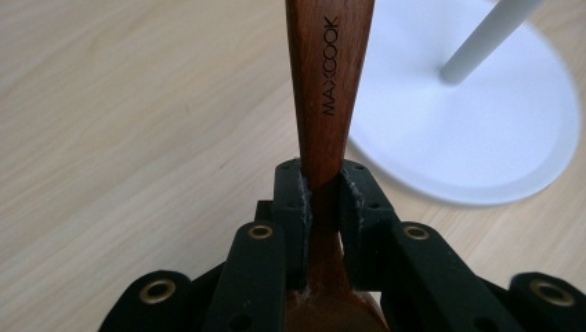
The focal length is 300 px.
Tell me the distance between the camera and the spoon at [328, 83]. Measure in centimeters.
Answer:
8.2
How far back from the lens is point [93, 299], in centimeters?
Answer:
17.4
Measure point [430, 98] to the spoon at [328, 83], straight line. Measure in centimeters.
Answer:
18.0
